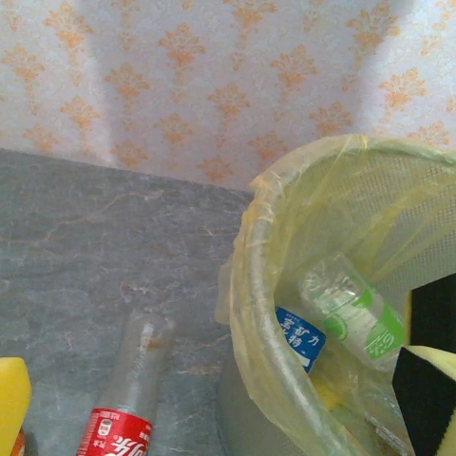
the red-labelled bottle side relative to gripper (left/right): left
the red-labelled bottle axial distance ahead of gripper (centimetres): 15.7
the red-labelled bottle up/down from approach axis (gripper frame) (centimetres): 23.5 down
